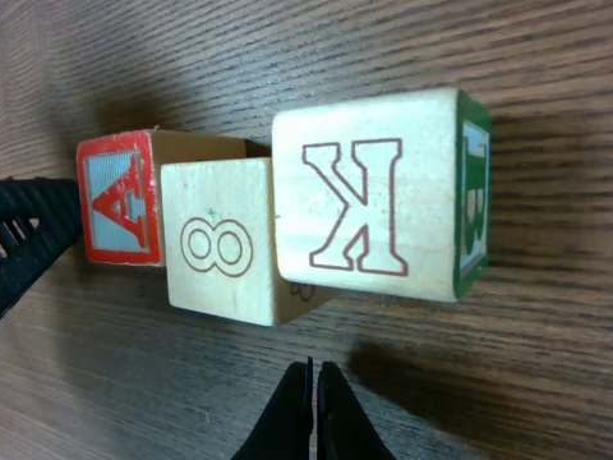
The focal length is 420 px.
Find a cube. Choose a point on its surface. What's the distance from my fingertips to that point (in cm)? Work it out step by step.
Where the fingertips would meet: at (312, 381), depth ≈ 9.5 cm
Cube: at (382, 159), depth ≈ 5.9 cm
Ahead = object depth - fingertip depth = 5.9 - 9.5 = -3.6 cm
Right of the fingertips ≈ 1.0 cm
Down from the fingertips ≈ -4.5 cm
Total distance = sqrt(ahead^2 + right^2 + down^2) = sqrt((-3.6)^2 + 1.0^2 + (-4.5)^2) = 5.8 cm
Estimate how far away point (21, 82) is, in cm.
17.0
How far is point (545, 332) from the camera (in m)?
0.077
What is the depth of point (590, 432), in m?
0.075
